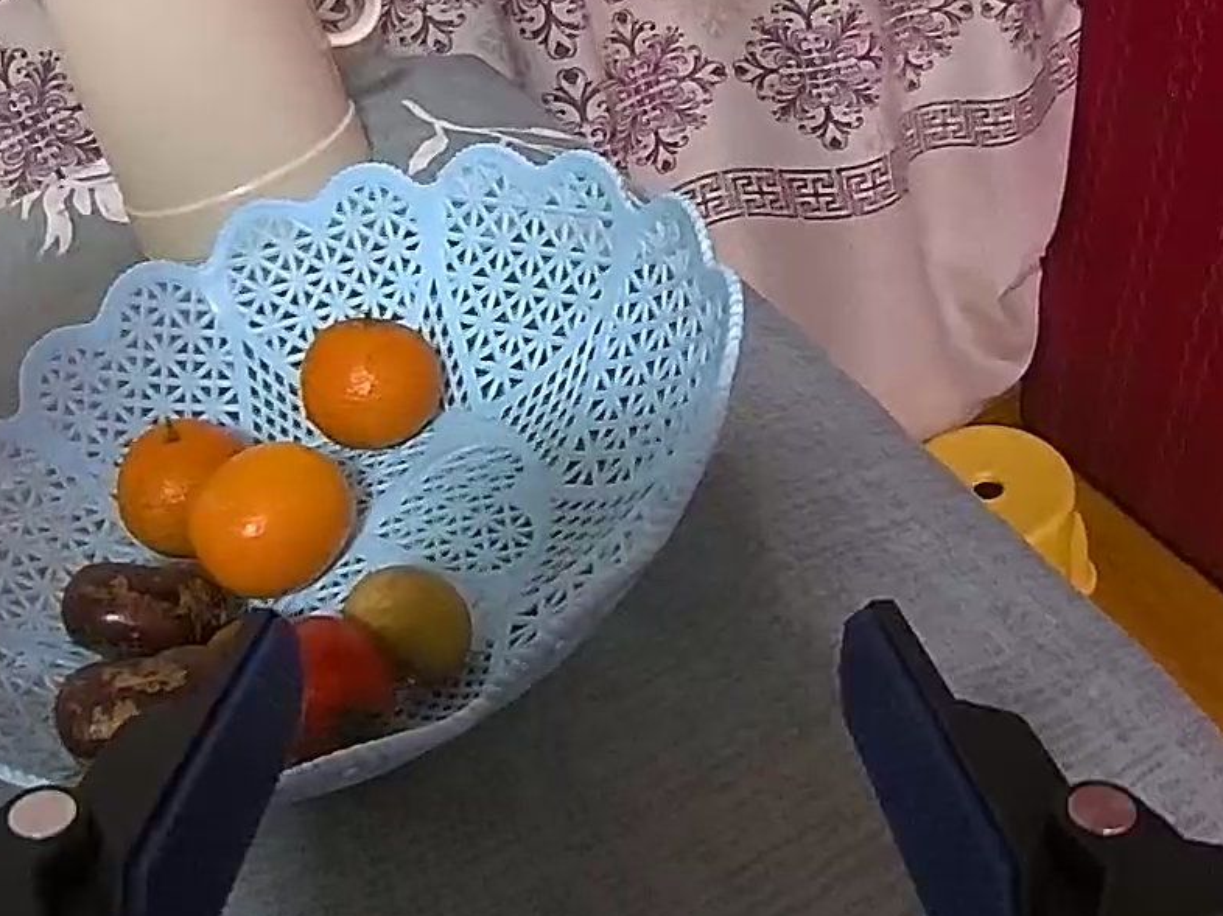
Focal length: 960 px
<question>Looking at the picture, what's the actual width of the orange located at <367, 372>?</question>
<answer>roughly 4.0 cm</answer>
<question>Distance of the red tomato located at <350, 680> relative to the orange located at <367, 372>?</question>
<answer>roughly 10.3 cm</answer>
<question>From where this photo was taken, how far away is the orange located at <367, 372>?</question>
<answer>roughly 25.5 cm</answer>
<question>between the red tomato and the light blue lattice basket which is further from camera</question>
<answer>the light blue lattice basket</answer>
